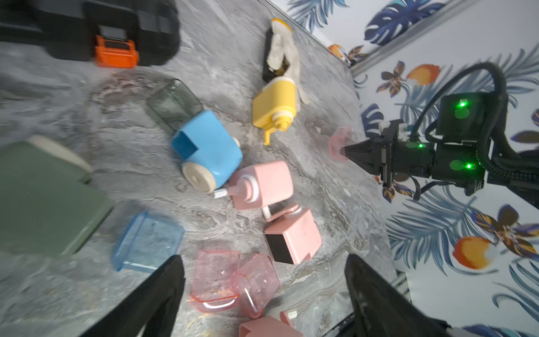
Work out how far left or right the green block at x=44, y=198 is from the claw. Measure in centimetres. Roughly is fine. 16 cm left
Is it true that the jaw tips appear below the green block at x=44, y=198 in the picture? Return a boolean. true
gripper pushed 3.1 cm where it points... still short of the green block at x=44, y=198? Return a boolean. true
